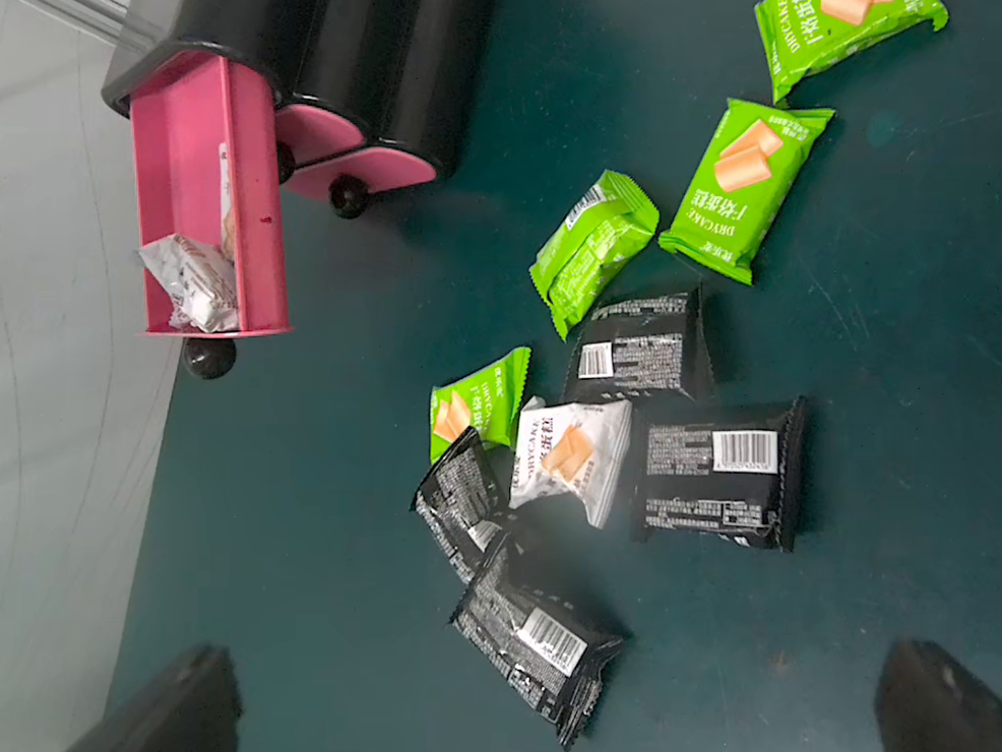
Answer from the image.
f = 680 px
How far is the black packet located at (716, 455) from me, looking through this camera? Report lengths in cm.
Somewhere near 28.2 centimeters.
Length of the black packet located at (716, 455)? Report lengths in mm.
Roughly 69 millimeters.
